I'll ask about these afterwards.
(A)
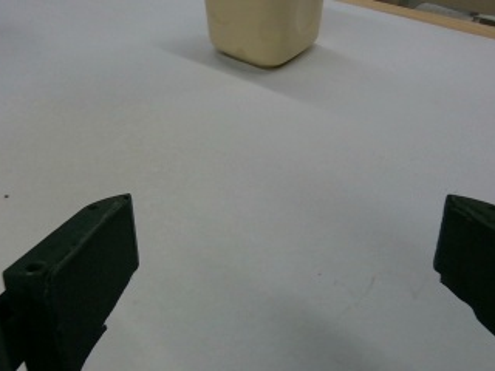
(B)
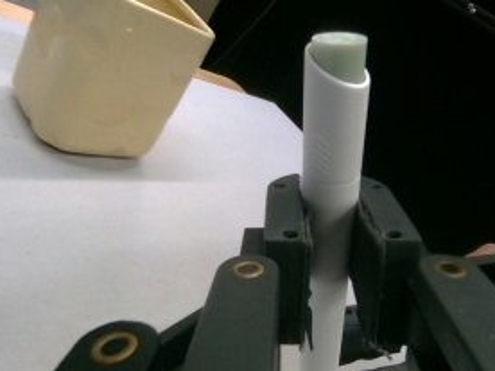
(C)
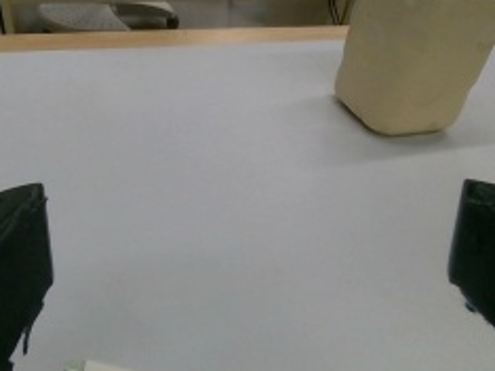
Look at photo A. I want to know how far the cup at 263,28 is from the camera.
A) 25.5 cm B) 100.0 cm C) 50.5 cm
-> A
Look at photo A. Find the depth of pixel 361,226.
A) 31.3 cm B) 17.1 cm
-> B
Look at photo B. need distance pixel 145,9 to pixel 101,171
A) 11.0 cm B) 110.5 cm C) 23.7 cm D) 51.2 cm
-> A
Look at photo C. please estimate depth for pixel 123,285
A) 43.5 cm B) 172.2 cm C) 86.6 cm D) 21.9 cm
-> D
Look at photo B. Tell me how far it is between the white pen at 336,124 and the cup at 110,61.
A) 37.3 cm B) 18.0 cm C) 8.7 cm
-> B
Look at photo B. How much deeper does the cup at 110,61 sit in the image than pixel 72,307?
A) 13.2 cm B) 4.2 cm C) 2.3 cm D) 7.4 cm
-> B
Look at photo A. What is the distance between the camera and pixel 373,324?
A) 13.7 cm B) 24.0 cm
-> A
